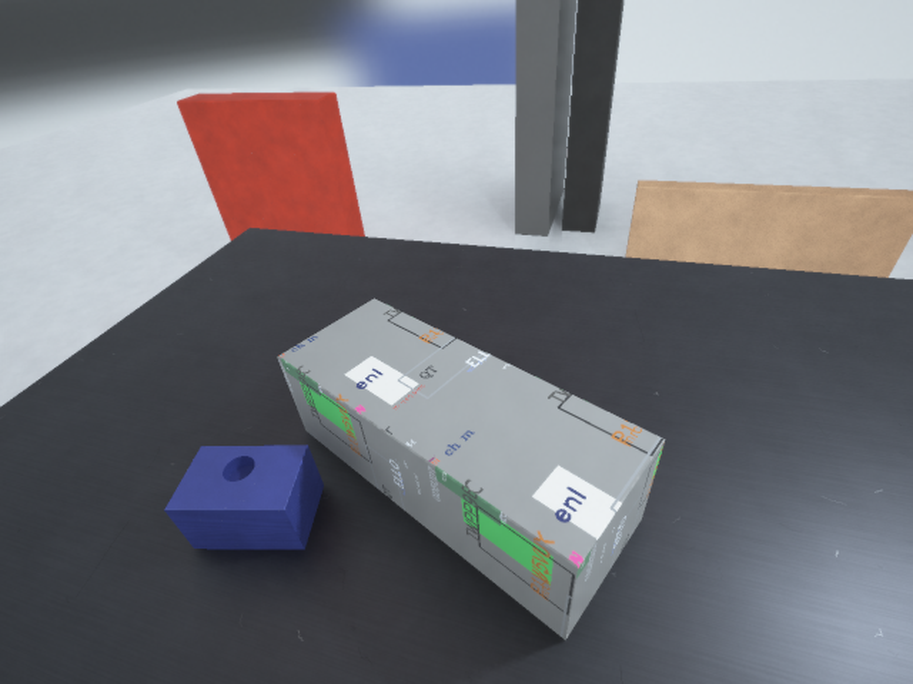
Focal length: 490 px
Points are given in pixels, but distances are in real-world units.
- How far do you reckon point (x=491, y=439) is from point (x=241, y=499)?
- 15.3 cm.
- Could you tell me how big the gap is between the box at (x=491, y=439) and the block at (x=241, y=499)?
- 2.2 cm.
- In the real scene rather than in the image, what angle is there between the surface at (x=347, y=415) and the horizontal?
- 89 degrees.
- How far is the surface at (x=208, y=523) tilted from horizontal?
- 90 degrees.
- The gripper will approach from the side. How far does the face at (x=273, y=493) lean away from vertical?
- 90 degrees.
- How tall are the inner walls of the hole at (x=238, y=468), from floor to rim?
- 1.0 cm.
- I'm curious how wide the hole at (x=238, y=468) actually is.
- 2.0 cm.
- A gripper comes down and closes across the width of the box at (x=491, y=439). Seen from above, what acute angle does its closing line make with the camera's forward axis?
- 41 degrees.
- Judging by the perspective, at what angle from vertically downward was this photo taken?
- 52 degrees.
